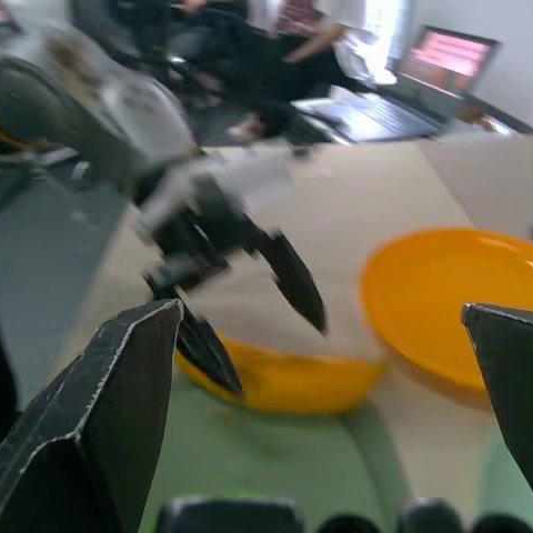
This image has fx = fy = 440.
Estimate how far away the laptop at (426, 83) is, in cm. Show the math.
Actual span ≈ 39.3 cm
Opposite edges: (348, 139), (489, 39)
Apparent span = √((489 − 348)² + (139 − 39)²) = 173 px
Depth = focal length × actual span ÷ apparent span = 440 × 39.3 ÷ 173 = 100.0 cm
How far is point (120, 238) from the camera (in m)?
0.445
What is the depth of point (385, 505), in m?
0.243
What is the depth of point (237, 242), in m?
0.262
